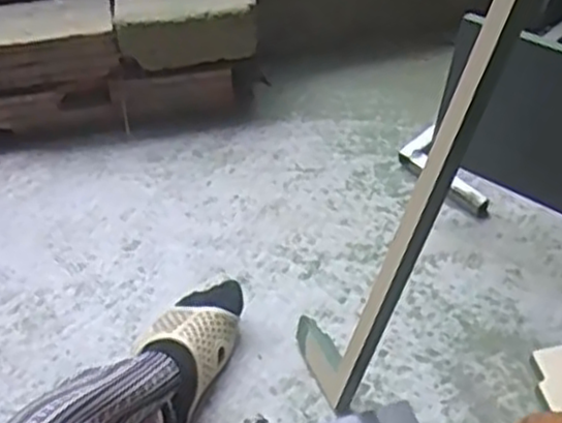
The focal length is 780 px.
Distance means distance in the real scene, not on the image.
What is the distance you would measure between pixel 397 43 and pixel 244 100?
245mm

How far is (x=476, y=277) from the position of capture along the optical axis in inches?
34.85

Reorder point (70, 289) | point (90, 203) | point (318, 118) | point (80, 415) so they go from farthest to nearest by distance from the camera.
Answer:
point (318, 118) > point (90, 203) > point (70, 289) > point (80, 415)

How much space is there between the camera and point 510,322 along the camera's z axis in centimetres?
83.9

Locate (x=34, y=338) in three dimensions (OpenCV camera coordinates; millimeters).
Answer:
(-273, 141, 854)

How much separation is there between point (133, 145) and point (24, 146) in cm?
16.2

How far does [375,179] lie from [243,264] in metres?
0.213

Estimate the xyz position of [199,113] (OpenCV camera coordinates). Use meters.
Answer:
(-0.114, -0.137, 1.098)

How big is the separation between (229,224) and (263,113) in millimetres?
225

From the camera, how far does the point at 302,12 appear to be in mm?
1149

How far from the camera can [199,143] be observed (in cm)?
108.0

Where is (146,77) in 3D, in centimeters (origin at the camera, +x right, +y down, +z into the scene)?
(-18.2, -18.2, 106.0)

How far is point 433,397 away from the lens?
0.781 m

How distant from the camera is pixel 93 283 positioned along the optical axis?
904 mm

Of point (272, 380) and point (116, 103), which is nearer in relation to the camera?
point (272, 380)

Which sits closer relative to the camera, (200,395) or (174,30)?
(200,395)

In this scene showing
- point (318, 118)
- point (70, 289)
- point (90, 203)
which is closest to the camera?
point (70, 289)

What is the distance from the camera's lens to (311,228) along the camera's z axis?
0.954 metres

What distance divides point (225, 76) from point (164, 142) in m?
0.124

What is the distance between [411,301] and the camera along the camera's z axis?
2.849 ft

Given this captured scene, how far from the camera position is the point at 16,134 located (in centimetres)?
110.8

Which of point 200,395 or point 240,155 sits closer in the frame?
point 200,395

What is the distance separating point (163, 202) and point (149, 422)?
0.451 metres
